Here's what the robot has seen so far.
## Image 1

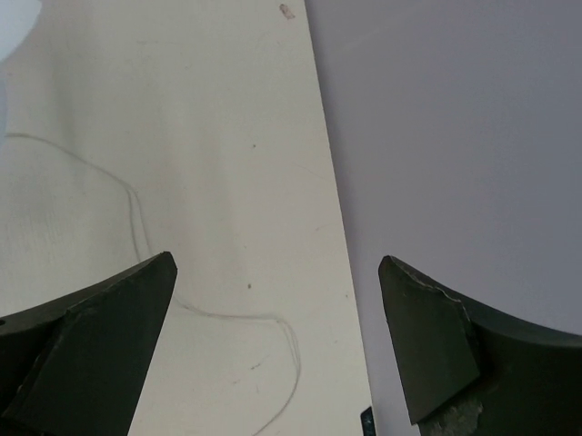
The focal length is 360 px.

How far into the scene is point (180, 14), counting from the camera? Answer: 48.0 centimetres
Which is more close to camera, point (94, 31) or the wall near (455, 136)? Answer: Point (94, 31)
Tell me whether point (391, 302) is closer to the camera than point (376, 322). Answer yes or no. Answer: Yes
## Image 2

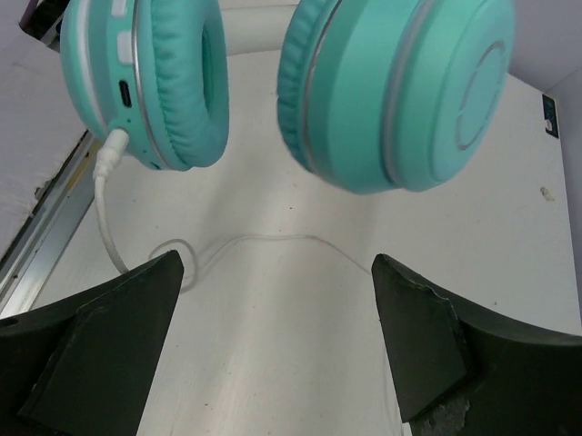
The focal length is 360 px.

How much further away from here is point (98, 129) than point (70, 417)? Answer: 6.1 centimetres
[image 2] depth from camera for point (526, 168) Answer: 63.6 centimetres
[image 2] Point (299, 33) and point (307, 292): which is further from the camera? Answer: Point (307, 292)
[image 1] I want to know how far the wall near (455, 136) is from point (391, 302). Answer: 43.0 centimetres
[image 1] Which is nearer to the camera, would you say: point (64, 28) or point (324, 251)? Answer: Point (64, 28)
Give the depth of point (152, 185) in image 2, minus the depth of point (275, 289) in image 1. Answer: -13.7 centimetres
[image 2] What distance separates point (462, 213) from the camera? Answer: 54.2 centimetres
